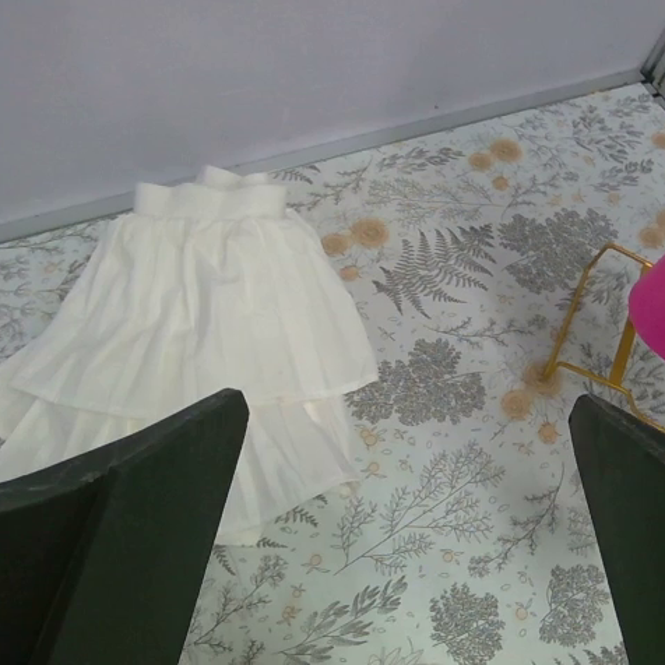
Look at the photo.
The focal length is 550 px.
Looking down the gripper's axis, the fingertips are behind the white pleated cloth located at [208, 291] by 248 millimetres.
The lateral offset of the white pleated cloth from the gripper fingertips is 173 millimetres to the left.
